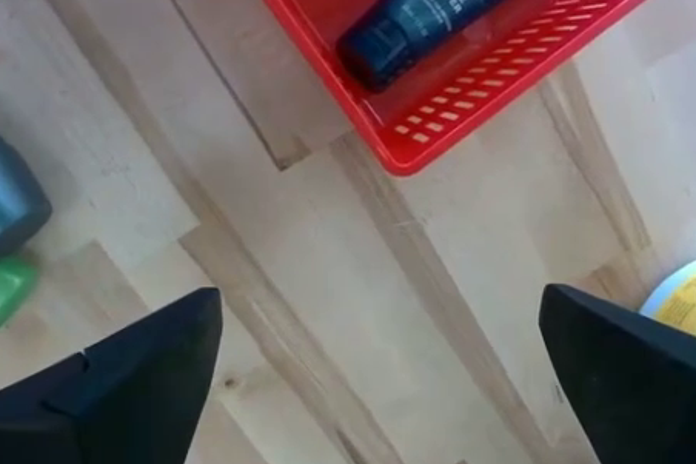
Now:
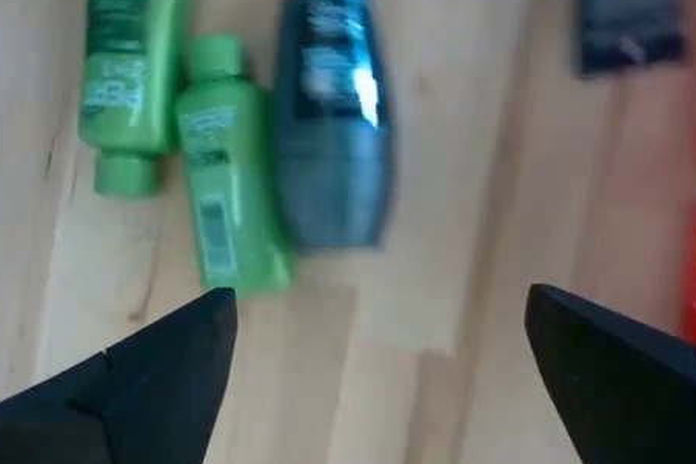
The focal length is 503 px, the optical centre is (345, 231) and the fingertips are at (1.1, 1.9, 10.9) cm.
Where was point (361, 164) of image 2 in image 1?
out of view
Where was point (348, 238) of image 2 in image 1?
[7, 213]
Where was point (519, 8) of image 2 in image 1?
out of view
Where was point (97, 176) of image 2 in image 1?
out of view
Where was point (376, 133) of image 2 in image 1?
out of view
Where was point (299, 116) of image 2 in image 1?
out of view
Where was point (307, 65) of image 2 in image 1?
out of view
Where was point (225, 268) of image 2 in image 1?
out of view
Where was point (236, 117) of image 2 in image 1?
out of view
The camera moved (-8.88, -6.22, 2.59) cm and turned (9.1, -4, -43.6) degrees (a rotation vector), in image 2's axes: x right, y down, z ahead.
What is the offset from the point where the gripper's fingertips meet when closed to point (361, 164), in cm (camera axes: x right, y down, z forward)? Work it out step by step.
In image 1: out of view, so can't triangulate
Depth by eye ≈ 17.5 cm
Right of the camera = (x − centre x) × depth / focal length = (361 − 345) × 17.5 / 503 = 0.6 cm
Down from the camera = (y − centre y) × depth / focal length = (164 − 231) × 17.5 / 503 = -2.3 cm
Offset = (right, down, depth) − fingertips = (0.6, -2.3, 17.5) − (1.1, 1.9, 10.9) = (-0.5, -4.2, 6.6) cm
Between the fingers? no
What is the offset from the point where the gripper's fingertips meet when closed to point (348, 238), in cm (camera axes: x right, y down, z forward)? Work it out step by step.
In image 1: (7, 213)
Lens distortion: small
With the camera's turn undone = (7, 213) rotated by (-9.1, 4, 43.6) degrees = (131, 83)
Parallax in x = 131 − 348 = -217 px
Pixels from centre = 131 − 345 = -214 px
Depth = (focal length × move right − pixels from centre × move ahead) / parallax = (503 × (-8.88) − (-214) × 2.59) / (-217) = (-4466.64 − (-554.26)) / (-217) = -3912.38 / (-217) = 18.0 cm
Right of the camera = (x − centre x) × depth / focal length = (348 − 345) × 18.0 / 503 = 0.1 cm
Down from the camera = (y − centre y) × depth / focal length = (238 − 231) × 18.0 / 503 = 0.3 cm
Offset = (right, down, depth) − fingertips = (0.1, 0.3, 18.0) − (1.1, 1.9, 10.9) = (-1.0, -1.6, 7.1) cm
Between the fingers? no
